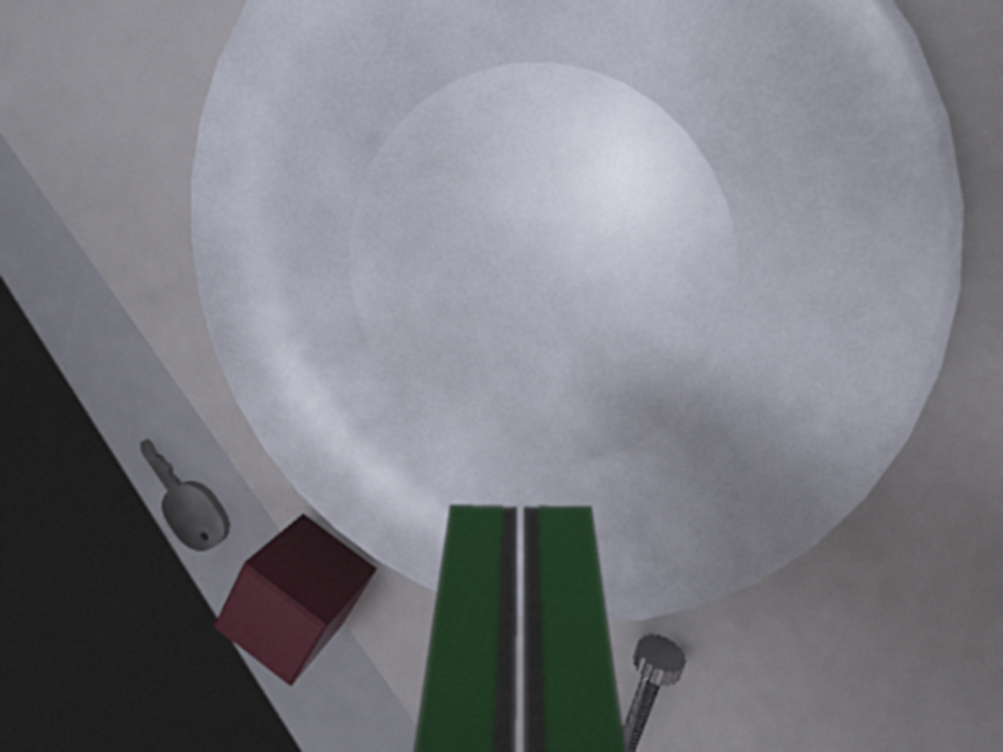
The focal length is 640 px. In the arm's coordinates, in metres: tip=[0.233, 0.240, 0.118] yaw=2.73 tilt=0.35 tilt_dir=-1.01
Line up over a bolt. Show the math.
Bolt: at (655, 671)
Going straight down, the gripper lands at: (612, 371)
Gap right in the picture ≈ 0.018 m
Gap up in the picture ≈ -0.084 m
Picture right, in the arm's axes = (cos(yaw), sin(yaw)) = (cos(2.73), sin(2.73)) = (-0.916, 0.400)
Picture up, in the arm's axes = (-sin(yaw), cos(yaw)) = (-0.400, -0.916)
Move = gap right × picture right + gap up × picture up = 0.018 × (-0.916, 0.400) + (-0.084) × (-0.400, -0.916) = (0.017, 0.084) m
Target = tip + move = (0.233, 0.240) + (0.017, 0.084) = (0.250, 0.324) m
Distance to move = √(0.017² + 0.084²) = 0.086 m
Lined up before moving (within 0.02 m)? 0.086 ≥ 0.02, so no
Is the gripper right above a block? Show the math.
Block: at (293, 597)
Going straight down, the gripper lands at: (612, 371)
Gap right in the picture ≈ -0.089 m
Gap up in the picture ≈ -0.073 m
Picture right, in the arm's axes = (cos(yaw), sin(yaw)) = (cos(2.73), sin(2.73)) = (-0.916, 0.400)
Picture up, in the arm's axes = (-sin(yaw), cos(yaw)) = (-0.400, -0.916)
Move = gap right × picture right + gap up × picture up = -0.089 × (-0.916, 0.400) + (-0.073) × (-0.400, -0.916) = (0.111, 0.031) m
Target = tip + move = (0.233, 0.240) + (0.111, 0.031) = (0.344, 0.271) m
Distance to move = √(0.111² + 0.031²) = 0.115 m
Lined up (within 0.02 m)? 0.115 ≥ 0.02, so no
